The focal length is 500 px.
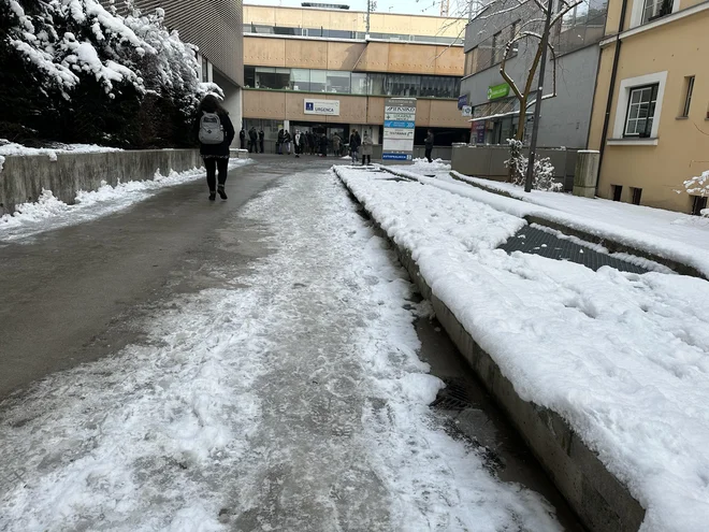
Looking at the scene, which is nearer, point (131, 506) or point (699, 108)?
point (131, 506)

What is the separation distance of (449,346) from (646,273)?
208cm

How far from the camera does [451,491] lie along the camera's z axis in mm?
1986

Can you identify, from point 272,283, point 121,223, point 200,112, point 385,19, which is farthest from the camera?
point 385,19

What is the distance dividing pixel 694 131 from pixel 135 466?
501 inches

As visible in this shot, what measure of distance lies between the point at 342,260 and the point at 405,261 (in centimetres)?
79

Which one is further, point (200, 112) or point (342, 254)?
point (200, 112)

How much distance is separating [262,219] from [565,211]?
16.4 feet

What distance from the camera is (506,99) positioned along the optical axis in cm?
2258

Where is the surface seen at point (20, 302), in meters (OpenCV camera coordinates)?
(-2.53, 0.28, 3.78)

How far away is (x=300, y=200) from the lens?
10.4 m

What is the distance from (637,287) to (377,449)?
2725 mm

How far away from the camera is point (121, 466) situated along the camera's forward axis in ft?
6.62

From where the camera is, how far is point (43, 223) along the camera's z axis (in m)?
6.66

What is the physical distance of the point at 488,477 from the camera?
2088 mm

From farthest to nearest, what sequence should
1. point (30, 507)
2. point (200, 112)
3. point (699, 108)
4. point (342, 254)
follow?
1. point (699, 108)
2. point (200, 112)
3. point (342, 254)
4. point (30, 507)

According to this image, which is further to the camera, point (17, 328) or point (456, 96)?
point (456, 96)

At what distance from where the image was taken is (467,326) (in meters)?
2.96

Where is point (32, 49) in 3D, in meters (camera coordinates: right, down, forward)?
(-4.98, -3.34, 7.70)

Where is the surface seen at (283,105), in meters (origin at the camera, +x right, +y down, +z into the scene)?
(-5.88, -13.18, 40.94)

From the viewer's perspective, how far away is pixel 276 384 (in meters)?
2.73

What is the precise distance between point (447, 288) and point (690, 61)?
37.3 ft

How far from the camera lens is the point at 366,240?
6465 millimetres
